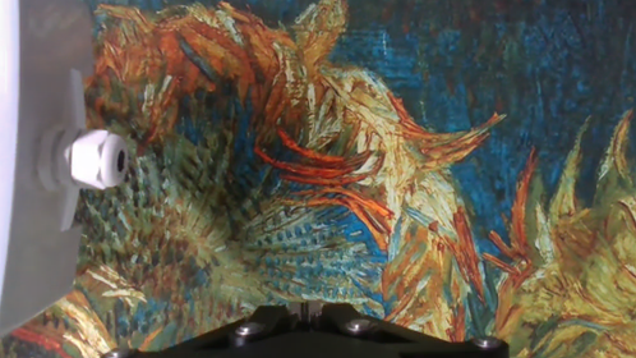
(1) Looking at this photo, would you say the point at (312, 224) is nearer to the camera than the point at (15, 142)? Answer yes or no.
Solution: no
(2) Between the point at (312, 224) and the point at (501, 279), how far is it, in inches? Number only.
Solution: 5.7
(3) Give me the range from the camera to the point at (501, 279). I need it in inches. Number only.
Solution: 17.0
(4) How far from the point at (220, 241) is the point at (15, 142), in inches? Number only.
Solution: 7.8
(5) Would the point at (432, 62) be more than 10 inches from the camera in this shot? Answer yes or no.
Solution: yes
(6) Does the point at (132, 173) sit beyond the 40 inches mark from the camera? Answer yes or no.
Solution: no
